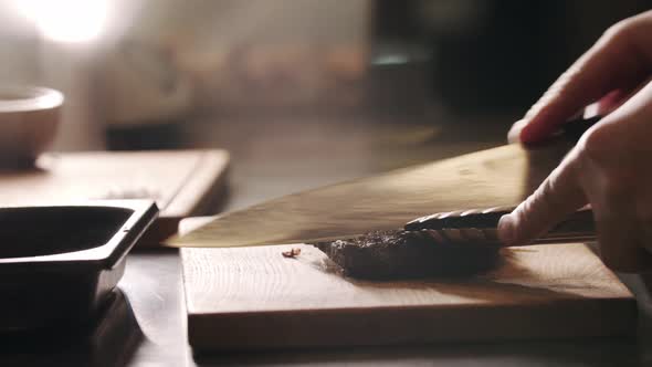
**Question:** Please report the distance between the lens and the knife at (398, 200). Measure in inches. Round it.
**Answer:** The depth of the knife at (398, 200) is 28 in.

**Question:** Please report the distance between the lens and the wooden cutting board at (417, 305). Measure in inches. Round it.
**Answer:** The depth of the wooden cutting board at (417, 305) is 26 in.

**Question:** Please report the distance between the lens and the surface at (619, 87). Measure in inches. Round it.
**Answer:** The depth of the surface at (619, 87) is 32 in.

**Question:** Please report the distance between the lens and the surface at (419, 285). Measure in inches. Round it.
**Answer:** The depth of the surface at (419, 285) is 27 in.

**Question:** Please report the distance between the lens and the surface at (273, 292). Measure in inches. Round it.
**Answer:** The depth of the surface at (273, 292) is 27 in.

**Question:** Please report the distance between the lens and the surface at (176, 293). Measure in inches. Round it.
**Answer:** The depth of the surface at (176, 293) is 29 in.

